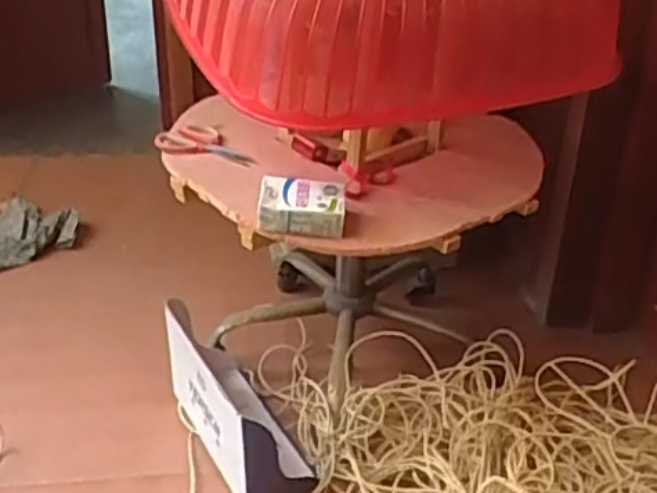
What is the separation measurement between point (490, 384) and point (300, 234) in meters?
0.414

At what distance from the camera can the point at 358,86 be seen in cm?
89.0

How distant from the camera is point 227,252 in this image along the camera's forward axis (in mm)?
1584

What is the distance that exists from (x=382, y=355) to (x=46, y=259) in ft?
2.327

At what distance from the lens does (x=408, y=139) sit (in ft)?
3.784

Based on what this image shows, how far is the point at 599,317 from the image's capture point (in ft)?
4.728

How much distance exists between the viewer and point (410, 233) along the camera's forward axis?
981 mm

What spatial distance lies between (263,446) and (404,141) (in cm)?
46.0

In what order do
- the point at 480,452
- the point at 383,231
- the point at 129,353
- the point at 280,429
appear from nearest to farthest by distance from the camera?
the point at 383,231
the point at 480,452
the point at 280,429
the point at 129,353

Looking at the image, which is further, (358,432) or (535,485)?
(358,432)

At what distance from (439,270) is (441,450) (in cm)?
39.7

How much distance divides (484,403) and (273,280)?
0.622m

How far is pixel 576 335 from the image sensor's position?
57.81 inches

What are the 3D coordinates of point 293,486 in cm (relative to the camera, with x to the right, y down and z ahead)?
(-4.7, 32.5, 109.1)

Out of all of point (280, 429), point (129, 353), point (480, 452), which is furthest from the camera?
point (129, 353)

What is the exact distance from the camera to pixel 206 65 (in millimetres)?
979

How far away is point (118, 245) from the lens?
65.65 inches

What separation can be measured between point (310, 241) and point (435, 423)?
382 millimetres

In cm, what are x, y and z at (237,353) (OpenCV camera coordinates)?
(-15.1, 17.7, 133.7)

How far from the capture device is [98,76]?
2.237 m

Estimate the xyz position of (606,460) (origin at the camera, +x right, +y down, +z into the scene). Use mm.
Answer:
(376, 289, 1080)

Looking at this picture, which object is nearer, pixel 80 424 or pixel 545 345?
pixel 80 424
